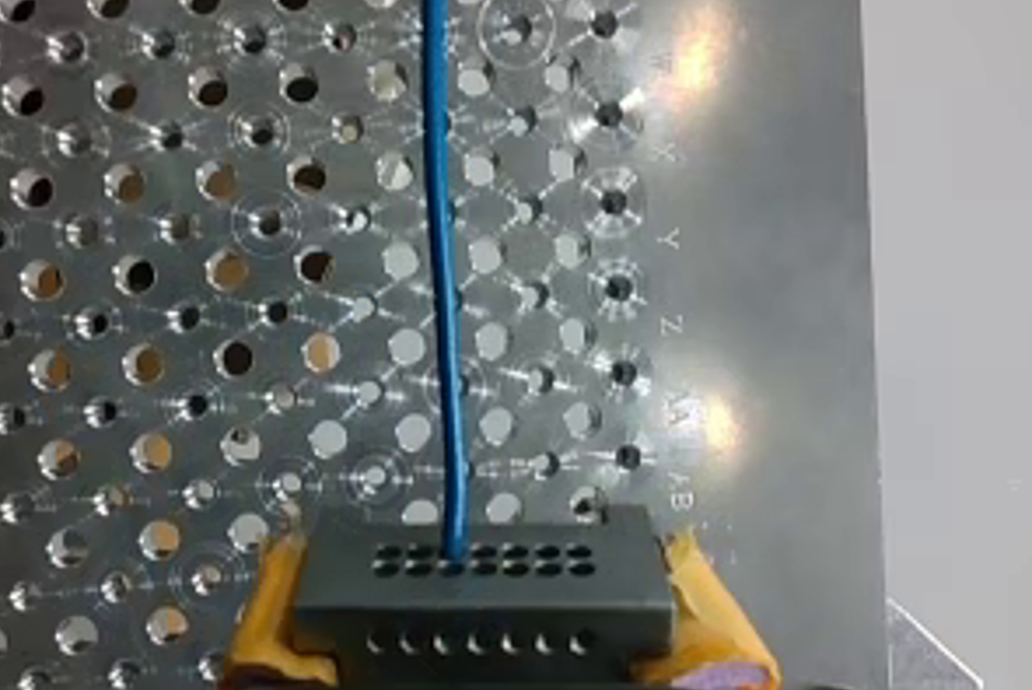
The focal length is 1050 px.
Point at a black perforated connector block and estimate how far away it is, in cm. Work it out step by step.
Location: (550, 611)
Opposite edges: (299, 595), (669, 595)
Size in the image = 669 - 299 = 370 px
Physical size: about 4.0 cm
Distance = focal length * physical size / size in the image = 1050 * 4.0 / 370 = 11.4 cm
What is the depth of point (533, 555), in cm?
12.0
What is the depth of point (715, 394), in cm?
25.3
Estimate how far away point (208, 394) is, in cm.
24.1
